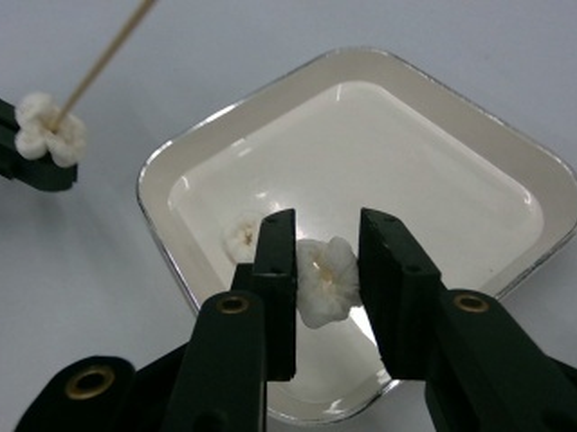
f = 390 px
Estimate the depth separation of the surface at x=98, y=227 relative to the surface at x=559, y=341. [cm] Round it. Answer in a sentence.
Answer:
With the surface at x=559, y=341 set to zero depth, the surface at x=98, y=227 sits at 6 cm.
In this picture, how far from the camera is the surface at x=118, y=24 (cm)? Round it. Answer in a sentence.
Answer:
In this image, the depth of the surface at x=118, y=24 is roughly 32 cm.
Please report the distance between the lens and the surface at x=422, y=204. [cm] Round it. Tell me briefly.
Answer:
The depth of the surface at x=422, y=204 is 17 cm.
Quick one: the surface at x=240, y=305 or the surface at x=366, y=346, which is farther out from the camera? Answer in a sentence.
Answer:
Of the two, the surface at x=366, y=346 and the surface at x=240, y=305, the farther is the surface at x=366, y=346.
Work out how far the surface at x=536, y=303 is from the camera's viewpoint. [cm] Round it. Answer in a sentence.
Answer:
The z-distance from the camera to the surface at x=536, y=303 is 14 cm.
What's the straight distance from the surface at x=536, y=303 over to the surface at x=422, y=204 (cm)? Round it. Answer in a sentence.
Answer:
From the surface at x=536, y=303 to the surface at x=422, y=204 it is 6 cm.
How far is the surface at x=559, y=341 to the surface at x=240, y=305 (cm)? Round it. Answer in a sentence.
Answer:
In the real scene, the surface at x=559, y=341 and the surface at x=240, y=305 are separated by 13 cm, point to point.
